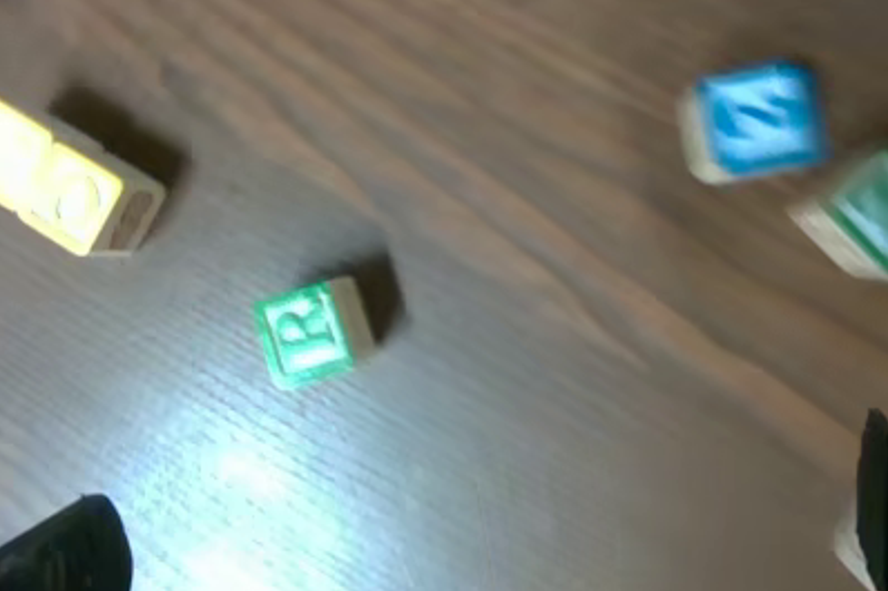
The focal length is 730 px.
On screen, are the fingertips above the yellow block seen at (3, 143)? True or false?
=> False
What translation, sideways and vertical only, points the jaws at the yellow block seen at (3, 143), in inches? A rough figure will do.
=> Left 6 inches; up 0 inches
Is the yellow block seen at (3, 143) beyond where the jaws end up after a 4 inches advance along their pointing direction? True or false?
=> True
